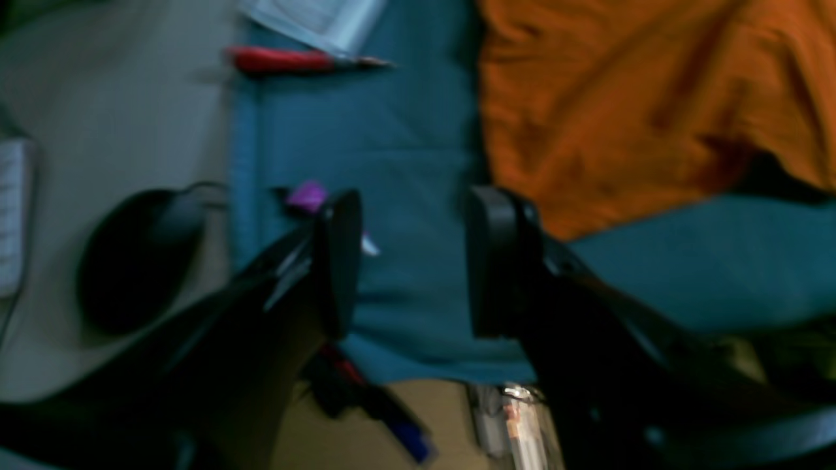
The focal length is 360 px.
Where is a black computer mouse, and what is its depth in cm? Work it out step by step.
Location: (140, 254)
Opposite edges: (103, 331), (168, 189)
Size in the image = √((168 − 103)² + (331 − 189)²) = 156 px
Actual size ≈ 11.2 cm
Distance from the camera = focal length × actual size / size in the image = 360 × 11.2 / 156 = 25.8 cm
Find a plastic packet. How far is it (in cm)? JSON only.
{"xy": [320, 20], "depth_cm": 31.6}
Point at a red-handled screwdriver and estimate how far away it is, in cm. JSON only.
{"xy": [294, 60], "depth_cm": 30.0}
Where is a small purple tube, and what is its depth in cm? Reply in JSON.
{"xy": [307, 196], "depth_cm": 27.9}
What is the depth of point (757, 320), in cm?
28.8
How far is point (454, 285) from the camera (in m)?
0.281
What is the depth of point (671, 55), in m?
0.326
